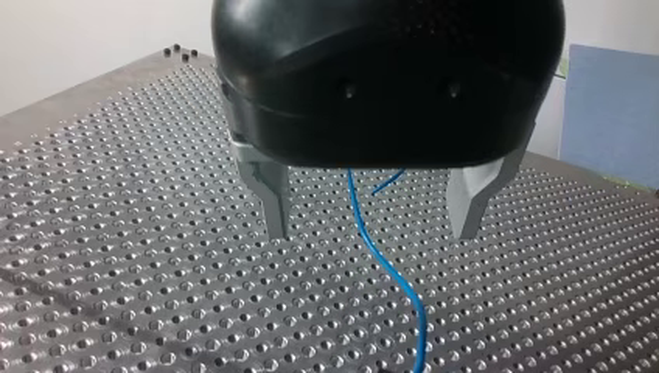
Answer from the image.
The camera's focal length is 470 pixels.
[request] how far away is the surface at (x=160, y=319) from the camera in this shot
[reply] Roughly 31.9cm from the viewpoint.
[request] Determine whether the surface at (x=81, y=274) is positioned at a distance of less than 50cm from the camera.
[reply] yes
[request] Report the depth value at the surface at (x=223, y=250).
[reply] It's about 38.9cm away.
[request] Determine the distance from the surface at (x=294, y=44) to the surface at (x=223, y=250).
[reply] They're about 33.4cm apart.
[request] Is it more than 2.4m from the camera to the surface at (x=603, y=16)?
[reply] no
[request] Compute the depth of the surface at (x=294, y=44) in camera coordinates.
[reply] Looks like 7.3cm.
